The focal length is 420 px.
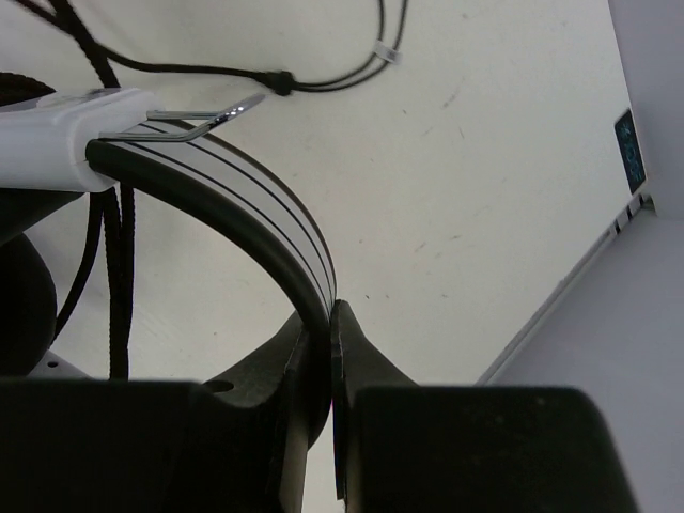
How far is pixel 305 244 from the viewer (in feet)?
0.389

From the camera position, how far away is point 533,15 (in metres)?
0.390

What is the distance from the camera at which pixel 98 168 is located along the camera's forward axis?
0.299 ft

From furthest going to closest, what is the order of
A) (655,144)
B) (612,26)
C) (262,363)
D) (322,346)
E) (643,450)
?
(655,144), (612,26), (643,450), (322,346), (262,363)

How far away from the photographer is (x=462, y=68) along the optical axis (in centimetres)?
36.7

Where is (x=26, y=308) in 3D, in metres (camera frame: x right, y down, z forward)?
(-0.135, 0.019, 0.176)

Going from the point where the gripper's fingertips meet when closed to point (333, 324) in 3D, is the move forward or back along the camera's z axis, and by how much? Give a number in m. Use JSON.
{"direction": "back", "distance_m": 0.033}

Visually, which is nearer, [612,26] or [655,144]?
[612,26]

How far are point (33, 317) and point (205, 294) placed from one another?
0.134m

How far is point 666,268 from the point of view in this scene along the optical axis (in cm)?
51.8

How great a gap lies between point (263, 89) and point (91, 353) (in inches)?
8.51

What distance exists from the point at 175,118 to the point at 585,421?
0.375 ft

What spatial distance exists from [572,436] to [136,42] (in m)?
0.301

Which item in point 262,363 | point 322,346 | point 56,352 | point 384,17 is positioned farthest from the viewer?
point 384,17

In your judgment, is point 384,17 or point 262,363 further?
point 384,17

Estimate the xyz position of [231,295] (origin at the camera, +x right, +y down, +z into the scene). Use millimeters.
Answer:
(-84, 25, 317)

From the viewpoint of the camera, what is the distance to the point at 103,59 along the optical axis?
24.6 cm

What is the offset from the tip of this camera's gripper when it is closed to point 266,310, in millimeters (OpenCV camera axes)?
(-54, 21, 184)

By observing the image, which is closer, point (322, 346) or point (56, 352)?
point (322, 346)

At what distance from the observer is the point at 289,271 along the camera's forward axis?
0.104m

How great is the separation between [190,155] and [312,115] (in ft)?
0.748

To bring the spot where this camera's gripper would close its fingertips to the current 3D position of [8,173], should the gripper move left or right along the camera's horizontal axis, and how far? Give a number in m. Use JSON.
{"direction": "left", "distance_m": 0.067}

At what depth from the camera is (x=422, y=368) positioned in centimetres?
43.1

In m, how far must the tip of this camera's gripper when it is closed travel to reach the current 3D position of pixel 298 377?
0.067

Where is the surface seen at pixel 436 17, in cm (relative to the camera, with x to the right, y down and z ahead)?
(7.8, -20.3, 34.3)

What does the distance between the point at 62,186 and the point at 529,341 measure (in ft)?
1.820

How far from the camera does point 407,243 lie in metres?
0.384
